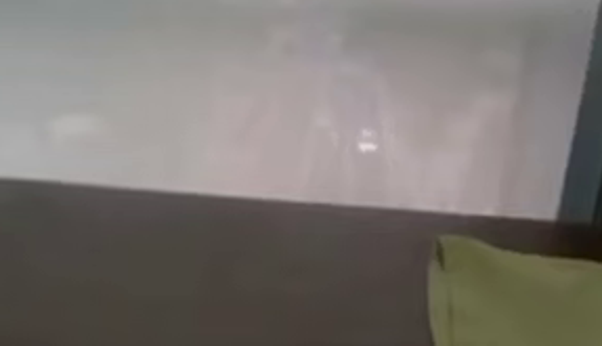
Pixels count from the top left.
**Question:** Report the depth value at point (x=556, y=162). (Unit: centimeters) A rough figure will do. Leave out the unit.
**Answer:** 69

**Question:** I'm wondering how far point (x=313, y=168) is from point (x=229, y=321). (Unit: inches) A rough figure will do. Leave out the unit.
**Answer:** 14

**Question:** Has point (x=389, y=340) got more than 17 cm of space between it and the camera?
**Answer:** yes

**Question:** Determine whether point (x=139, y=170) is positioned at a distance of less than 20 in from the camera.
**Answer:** no

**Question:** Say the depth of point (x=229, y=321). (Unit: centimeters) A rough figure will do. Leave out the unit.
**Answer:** 38

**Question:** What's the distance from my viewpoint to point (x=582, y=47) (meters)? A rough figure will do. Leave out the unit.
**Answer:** 0.65

